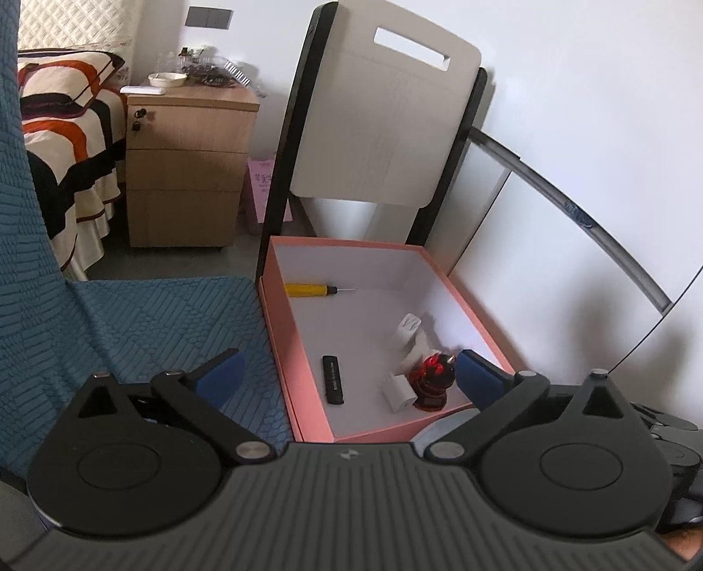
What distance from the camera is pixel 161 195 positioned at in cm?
93.4

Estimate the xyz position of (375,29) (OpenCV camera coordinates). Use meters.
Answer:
(0.035, -0.364, 0.386)

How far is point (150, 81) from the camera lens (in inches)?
30.06

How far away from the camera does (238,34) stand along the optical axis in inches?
39.09

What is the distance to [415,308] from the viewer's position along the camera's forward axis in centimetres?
66.3

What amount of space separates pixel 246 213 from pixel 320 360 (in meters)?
1.020

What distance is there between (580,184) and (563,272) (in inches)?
5.54

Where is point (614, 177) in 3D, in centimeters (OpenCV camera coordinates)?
(38.1, -14.4, 34.9)

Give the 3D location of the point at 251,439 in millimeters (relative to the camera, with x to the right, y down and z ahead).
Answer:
(-22, 36, 63)

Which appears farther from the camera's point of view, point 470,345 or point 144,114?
point 144,114

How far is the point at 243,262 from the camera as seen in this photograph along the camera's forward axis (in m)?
1.217

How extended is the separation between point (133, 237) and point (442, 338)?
3.486ft

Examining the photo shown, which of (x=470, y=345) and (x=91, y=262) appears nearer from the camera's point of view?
(x=470, y=345)

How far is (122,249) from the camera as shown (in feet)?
3.311

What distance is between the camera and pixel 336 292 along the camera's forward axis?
630 millimetres

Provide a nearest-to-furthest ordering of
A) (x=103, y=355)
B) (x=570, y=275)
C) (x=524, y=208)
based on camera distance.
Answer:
(x=103, y=355)
(x=570, y=275)
(x=524, y=208)

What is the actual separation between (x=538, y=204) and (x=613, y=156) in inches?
6.29

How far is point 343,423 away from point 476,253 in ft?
1.282

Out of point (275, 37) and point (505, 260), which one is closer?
point (505, 260)

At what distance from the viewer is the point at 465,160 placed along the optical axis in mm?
601

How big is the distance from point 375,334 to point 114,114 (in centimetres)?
99.4

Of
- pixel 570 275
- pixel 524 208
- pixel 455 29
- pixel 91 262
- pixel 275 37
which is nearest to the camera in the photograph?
pixel 570 275

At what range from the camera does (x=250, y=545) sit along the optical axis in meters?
0.036
